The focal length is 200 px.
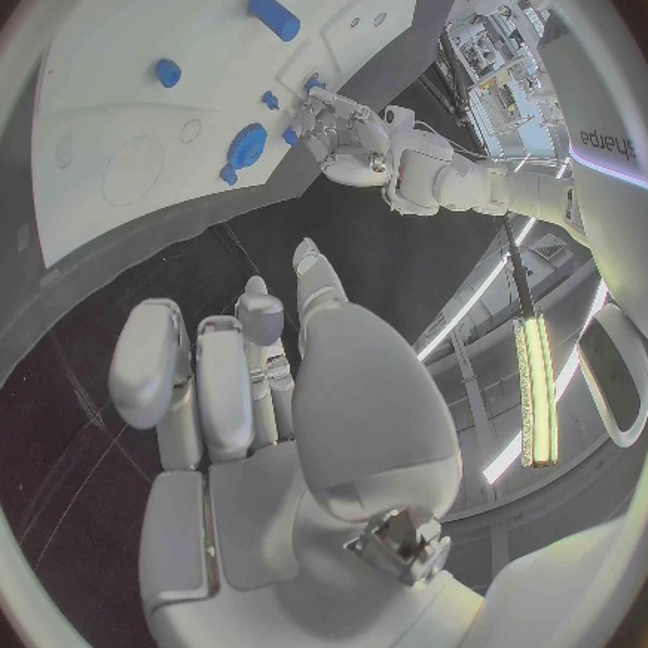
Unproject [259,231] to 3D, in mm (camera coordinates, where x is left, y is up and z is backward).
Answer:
(288, 335, -832)

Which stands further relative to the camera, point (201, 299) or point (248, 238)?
point (248, 238)

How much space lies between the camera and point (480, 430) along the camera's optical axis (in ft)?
5.85

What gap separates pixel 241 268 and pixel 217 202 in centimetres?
53.8

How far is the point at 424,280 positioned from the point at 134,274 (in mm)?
1461

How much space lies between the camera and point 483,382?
2196mm

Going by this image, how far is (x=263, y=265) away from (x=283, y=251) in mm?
103

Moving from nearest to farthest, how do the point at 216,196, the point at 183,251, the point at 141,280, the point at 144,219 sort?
the point at 144,219 < the point at 216,196 < the point at 141,280 < the point at 183,251

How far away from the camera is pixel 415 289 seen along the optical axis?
1201 millimetres

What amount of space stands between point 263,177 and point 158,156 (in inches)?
11.15

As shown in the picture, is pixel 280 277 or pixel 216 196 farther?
pixel 280 277

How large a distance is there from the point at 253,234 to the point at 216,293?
27.7cm

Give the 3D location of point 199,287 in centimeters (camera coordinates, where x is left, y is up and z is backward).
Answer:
(46.5, 11.0, -65.8)

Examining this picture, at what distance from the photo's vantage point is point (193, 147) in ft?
0.50

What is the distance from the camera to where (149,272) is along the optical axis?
494 mm

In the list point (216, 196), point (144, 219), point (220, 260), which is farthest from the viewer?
point (220, 260)

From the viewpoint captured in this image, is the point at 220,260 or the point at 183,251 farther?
the point at 220,260

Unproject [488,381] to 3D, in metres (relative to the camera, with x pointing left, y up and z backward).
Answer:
(-2.234, -0.622, -2.163)

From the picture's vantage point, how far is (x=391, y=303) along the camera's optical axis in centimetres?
118.1

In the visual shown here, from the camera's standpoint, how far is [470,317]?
3.02 m

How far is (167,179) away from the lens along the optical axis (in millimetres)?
152

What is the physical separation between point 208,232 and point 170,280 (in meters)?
0.23

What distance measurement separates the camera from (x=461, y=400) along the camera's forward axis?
2.28 meters
